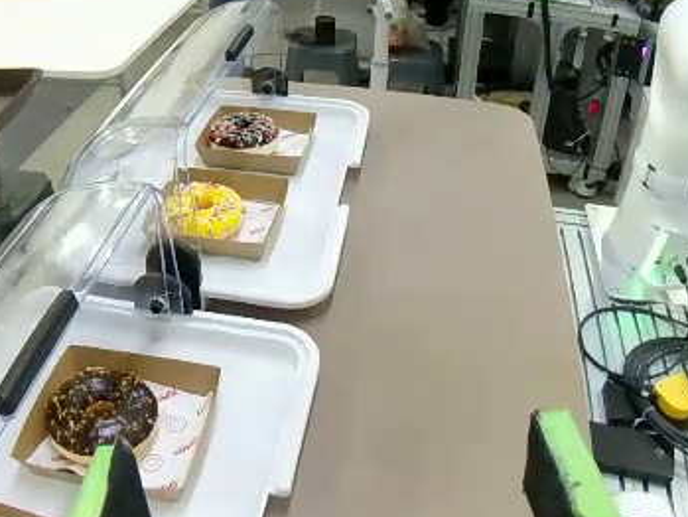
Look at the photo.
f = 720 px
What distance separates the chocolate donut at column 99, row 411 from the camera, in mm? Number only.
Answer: 542
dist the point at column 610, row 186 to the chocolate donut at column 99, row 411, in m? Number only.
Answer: 2.525
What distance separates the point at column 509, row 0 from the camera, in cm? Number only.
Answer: 227.5
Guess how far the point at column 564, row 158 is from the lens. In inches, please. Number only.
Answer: 106.4
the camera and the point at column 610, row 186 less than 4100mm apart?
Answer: yes
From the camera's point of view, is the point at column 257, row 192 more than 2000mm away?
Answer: no
